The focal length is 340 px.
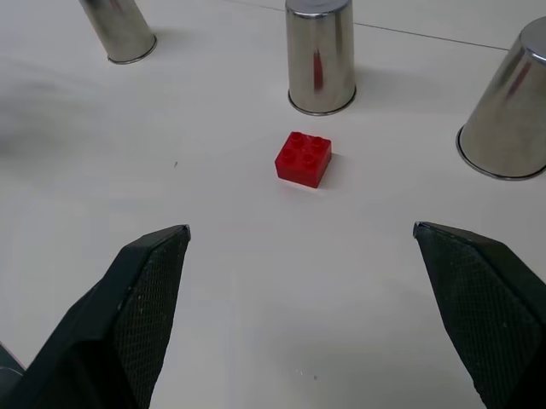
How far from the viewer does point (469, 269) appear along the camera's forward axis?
0.075 meters

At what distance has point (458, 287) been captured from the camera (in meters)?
0.079

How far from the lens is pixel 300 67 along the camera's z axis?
262 mm

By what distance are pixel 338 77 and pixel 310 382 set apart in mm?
217

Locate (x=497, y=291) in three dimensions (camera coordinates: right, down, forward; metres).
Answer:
(0.046, 0.017, 0.066)

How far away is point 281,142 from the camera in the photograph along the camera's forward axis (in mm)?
274

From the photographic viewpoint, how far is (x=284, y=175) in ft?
0.814

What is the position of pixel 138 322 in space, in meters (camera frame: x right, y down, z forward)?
(-0.025, 0.023, 0.065)

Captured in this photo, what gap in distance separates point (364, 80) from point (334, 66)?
0.054 metres

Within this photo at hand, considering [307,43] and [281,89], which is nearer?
[307,43]

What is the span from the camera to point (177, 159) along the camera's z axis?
0.277 metres

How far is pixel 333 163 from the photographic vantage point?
0.255 metres

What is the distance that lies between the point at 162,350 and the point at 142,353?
12 millimetres

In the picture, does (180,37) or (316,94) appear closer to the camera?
(316,94)

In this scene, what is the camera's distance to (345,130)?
0.271 metres

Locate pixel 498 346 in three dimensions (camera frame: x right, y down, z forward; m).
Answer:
(0.045, 0.028, 0.066)

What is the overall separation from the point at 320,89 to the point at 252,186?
0.313ft

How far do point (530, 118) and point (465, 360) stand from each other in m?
0.187

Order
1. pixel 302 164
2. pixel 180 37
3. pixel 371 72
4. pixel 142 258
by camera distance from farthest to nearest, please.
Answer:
1. pixel 180 37
2. pixel 371 72
3. pixel 302 164
4. pixel 142 258

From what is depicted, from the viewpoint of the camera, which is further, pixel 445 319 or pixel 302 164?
pixel 302 164

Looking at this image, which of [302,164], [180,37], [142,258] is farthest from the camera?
[180,37]

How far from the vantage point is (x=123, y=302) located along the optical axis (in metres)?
0.061

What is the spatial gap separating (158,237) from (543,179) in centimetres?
26.0
